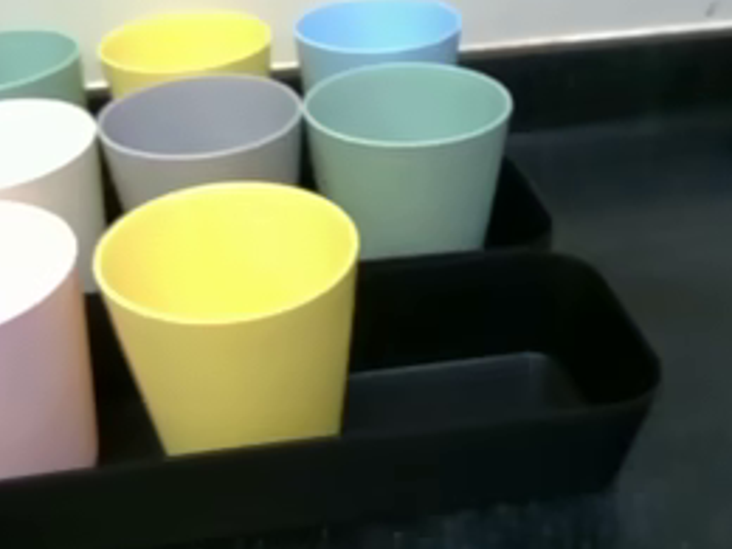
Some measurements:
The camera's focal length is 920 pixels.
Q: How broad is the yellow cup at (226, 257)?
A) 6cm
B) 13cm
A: A) 6cm
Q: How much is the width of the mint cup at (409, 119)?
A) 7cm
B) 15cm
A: A) 7cm
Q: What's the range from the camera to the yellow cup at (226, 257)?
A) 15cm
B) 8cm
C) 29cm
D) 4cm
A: C) 29cm
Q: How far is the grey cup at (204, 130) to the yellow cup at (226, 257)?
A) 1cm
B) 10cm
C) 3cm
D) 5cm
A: B) 10cm
